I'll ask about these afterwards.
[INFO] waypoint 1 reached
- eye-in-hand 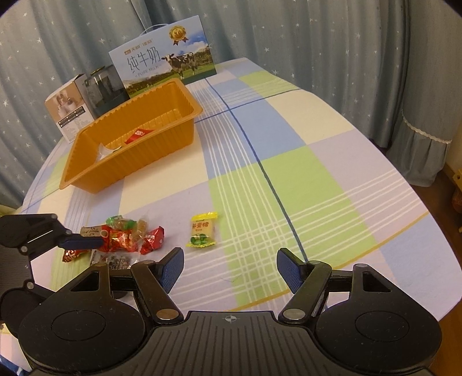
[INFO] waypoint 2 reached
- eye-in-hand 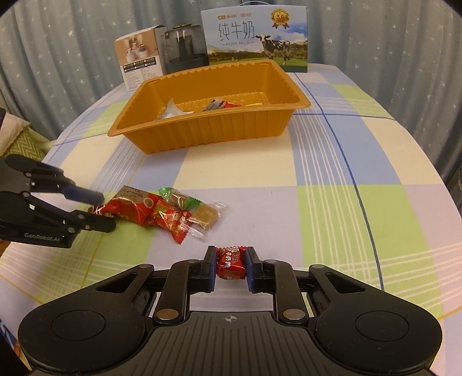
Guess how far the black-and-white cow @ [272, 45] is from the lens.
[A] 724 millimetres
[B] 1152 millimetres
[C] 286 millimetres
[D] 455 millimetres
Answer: D
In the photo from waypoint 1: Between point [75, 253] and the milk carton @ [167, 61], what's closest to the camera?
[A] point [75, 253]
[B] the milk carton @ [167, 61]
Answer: A
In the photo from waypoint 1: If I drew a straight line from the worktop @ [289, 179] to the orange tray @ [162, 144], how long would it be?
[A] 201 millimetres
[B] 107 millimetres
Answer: A
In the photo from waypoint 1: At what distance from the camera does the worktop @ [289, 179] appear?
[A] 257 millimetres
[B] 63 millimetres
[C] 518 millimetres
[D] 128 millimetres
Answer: A
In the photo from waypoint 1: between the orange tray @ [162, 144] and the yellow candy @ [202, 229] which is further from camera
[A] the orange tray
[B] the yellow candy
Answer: A
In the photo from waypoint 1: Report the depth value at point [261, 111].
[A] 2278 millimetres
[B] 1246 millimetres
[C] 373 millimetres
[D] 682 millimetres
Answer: C
